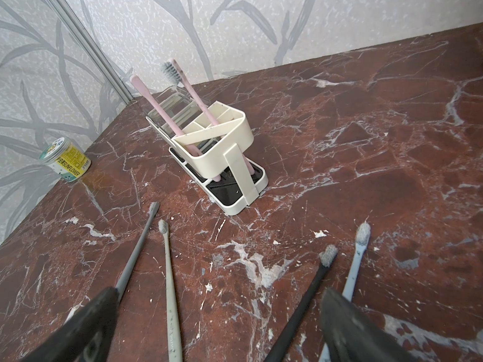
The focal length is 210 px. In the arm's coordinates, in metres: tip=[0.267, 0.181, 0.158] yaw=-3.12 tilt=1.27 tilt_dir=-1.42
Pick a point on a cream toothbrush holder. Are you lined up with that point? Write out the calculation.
Cream toothbrush holder: at (223, 141)
Where the gripper would land if it went straight down: (282, 348)
Error right in the image ≈ -0.010 m
Error up in the image ≈ 0.158 m
Image right, in the arm's axes = (cos(yaw), sin(yaw)) = (cos(-3.12), sin(-3.12)) = (-1.000, -0.022)
Image up, in the arm's axes = (-sin(yaw), cos(yaw)) = (0.022, -1.000)
Move = error right × image right + error up × image up = -0.010 × (-1.000, -0.022) + 0.158 × (0.022, -1.000) = (0.013, -0.158) m
Goal = tip + move = (0.267, 0.181) + (0.013, -0.158) = (0.280, 0.023) m
Length of the move = √(0.013² + (-0.158)²) = 0.159 m
Lined up (within 0.02 m)? 0.159 ≥ 0.02, so no
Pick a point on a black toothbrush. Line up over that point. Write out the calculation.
Black toothbrush: at (298, 314)
Where the gripper would land if it went straight down: (282, 348)
Error right in the image ≈ 0.020 m
Error up in the image ≈ 0.024 m
Image right, in the arm's axes = (cos(yaw), sin(yaw)) = (cos(-3.12), sin(-3.12)) = (-1.000, -0.022)
Image up, in the arm's axes = (-sin(yaw), cos(yaw)) = (0.022, -1.000)
Move = error right × image right + error up × image up = 0.020 × (-1.000, -0.022) + 0.024 × (0.022, -1.000) = (-0.019, -0.024) m
Goal = tip + move = (0.267, 0.181) + (-0.019, -0.024) = (0.248, 0.157) m
Length of the move = √((-0.019)² + (-0.024)²) = 0.031 m
Lined up before the move (within 0.02 m)? 0.031 ≥ 0.02, so no
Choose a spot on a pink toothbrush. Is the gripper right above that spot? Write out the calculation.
Pink toothbrush: at (137, 86)
Where the gripper would land if it went straight down: (282, 348)
Error right in the image ≈ -0.077 m
Error up in the image ≈ 0.192 m
Image right, in the arm's axes = (cos(yaw), sin(yaw)) = (cos(-3.12), sin(-3.12)) = (-1.000, -0.022)
Image up, in the arm's axes = (-sin(yaw), cos(yaw)) = (0.022, -1.000)
Move = error right × image right + error up × image up = -0.077 × (-1.000, -0.022) + 0.192 × (0.022, -1.000) = (0.081, -0.190) m
Goal = tip + move = (0.267, 0.181) + (0.081, -0.190) = (0.348, -0.009) m
Length of the move = √(0.081² + (-0.190)²) = 0.207 m
Lined up (within 0.02 m)? 0.207 ≥ 0.02, so no
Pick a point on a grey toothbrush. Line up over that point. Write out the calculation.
Grey toothbrush: at (175, 345)
Where the gripper would land if it went straight down: (282, 348)
Error right in the image ≈ -0.111 m
Error up in the image ≈ 0.007 m
Image right, in the arm's axes = (cos(yaw), sin(yaw)) = (cos(-3.12), sin(-3.12)) = (-1.000, -0.022)
Image up, in the arm's axes = (-sin(yaw), cos(yaw)) = (0.022, -1.000)
Move = error right × image right + error up × image up = -0.111 × (-1.000, -0.022) + 0.007 × (0.022, -1.000) = (0.111, -0.005) m
Goal = tip + move = (0.267, 0.181) + (0.111, -0.005) = (0.378, 0.176) m
Length of the move = √(0.111² + (-0.005)²) = 0.111 m
Lined up before the move (within 0.02 m)? 0.111 ≥ 0.02, so no
